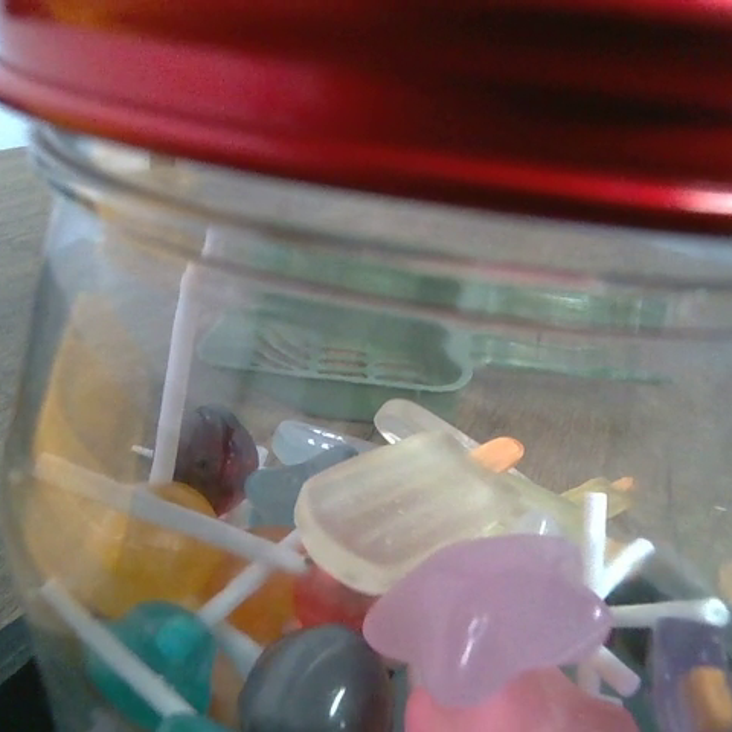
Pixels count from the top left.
Query: left or right of the gripper, the jar near (433, 362)?
Result: Right.
Query: Robot self-check: advance 10 centimetres in gripper direction; still short of the jar near (433, 362)?
Result: Yep.
